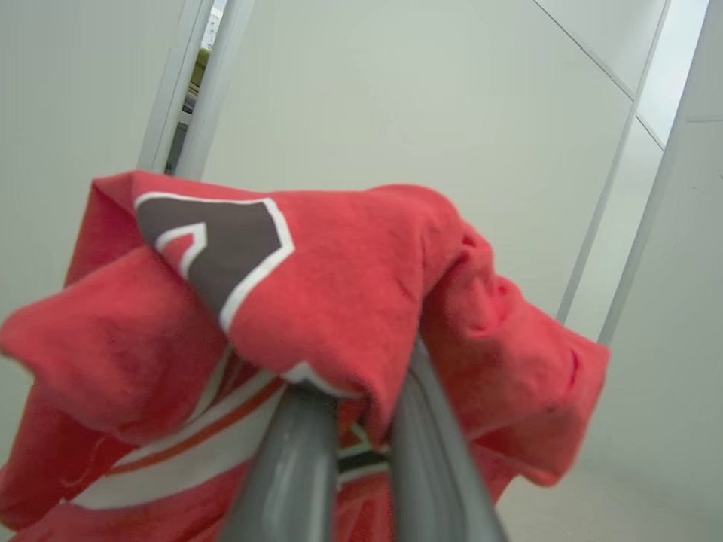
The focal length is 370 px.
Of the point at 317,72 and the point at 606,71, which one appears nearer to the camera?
the point at 317,72

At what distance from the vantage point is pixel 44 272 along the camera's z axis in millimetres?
456

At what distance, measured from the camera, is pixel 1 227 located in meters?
0.424

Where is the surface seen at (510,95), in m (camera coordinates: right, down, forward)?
(0.317, -0.374, 0.769)

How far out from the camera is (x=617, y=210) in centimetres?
102.5

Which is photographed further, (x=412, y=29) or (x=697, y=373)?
(x=697, y=373)

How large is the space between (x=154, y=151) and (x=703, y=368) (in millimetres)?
1153

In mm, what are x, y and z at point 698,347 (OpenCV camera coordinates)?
(773, 176, 804)

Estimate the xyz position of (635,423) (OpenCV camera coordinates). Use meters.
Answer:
(0.659, 0.368, 0.855)

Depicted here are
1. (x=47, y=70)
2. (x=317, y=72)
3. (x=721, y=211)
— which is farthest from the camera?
(x=721, y=211)

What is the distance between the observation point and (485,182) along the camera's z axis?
79.4 centimetres

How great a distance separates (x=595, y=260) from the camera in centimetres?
105.7

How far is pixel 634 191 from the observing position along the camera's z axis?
1.010 m

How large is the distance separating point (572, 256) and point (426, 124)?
647 mm

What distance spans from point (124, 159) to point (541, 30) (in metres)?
0.842

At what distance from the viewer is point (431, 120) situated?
68.5 centimetres

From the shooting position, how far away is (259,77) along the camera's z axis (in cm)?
52.4

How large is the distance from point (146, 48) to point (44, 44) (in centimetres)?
10.7

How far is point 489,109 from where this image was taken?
0.748 meters

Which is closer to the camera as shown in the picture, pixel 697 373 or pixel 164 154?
pixel 164 154

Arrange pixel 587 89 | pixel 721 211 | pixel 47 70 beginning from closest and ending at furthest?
pixel 47 70
pixel 721 211
pixel 587 89

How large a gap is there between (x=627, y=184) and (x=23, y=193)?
1303 millimetres

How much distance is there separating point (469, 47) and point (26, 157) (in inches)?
28.25
